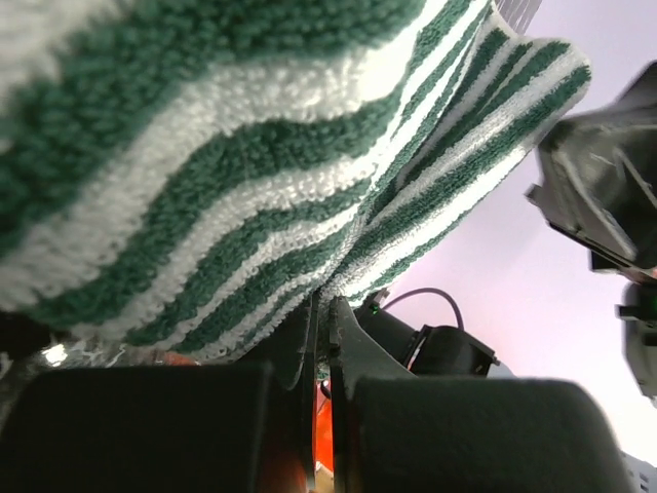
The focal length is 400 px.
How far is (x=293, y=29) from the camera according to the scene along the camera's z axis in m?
0.06

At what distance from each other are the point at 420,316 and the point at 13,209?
78.5 centimetres

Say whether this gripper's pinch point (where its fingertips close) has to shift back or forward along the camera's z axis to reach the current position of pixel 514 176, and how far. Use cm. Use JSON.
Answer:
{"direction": "forward", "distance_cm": 46.5}

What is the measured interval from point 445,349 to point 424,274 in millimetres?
337

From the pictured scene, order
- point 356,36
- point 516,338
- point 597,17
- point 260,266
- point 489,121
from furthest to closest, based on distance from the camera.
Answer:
point 516,338, point 597,17, point 489,121, point 260,266, point 356,36

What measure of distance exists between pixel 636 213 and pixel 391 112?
0.17 metres

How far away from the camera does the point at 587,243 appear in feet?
0.66

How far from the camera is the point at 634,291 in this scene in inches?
10.97

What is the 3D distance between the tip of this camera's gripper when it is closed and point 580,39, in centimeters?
57.3

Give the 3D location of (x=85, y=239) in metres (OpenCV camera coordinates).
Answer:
(-0.038, -0.002, 0.062)

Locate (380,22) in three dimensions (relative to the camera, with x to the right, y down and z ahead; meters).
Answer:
(0.008, -0.035, 0.060)

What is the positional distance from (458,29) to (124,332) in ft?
0.40

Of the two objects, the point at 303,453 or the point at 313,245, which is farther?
the point at 313,245

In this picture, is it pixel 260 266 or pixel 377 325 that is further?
pixel 377 325

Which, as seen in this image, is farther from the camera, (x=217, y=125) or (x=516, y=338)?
(x=516, y=338)

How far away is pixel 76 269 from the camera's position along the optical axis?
2.53 inches

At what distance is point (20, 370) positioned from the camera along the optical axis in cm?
7.3

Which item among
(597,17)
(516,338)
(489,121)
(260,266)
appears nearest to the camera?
(260,266)

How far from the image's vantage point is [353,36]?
60mm

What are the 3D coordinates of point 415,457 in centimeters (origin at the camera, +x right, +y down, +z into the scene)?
(0.6, 1.5, 3.0)

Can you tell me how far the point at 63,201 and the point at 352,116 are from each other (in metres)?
0.05

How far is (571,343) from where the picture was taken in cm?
67.0

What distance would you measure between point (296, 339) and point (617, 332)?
0.72 metres

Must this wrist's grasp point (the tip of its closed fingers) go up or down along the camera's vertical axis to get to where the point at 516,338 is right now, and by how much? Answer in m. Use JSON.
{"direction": "down", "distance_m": 0.139}

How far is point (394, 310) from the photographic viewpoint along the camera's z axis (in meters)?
0.80

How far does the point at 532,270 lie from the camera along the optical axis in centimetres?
66.0

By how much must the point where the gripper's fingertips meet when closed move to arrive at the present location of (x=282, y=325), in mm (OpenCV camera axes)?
(-11, 1, -43)
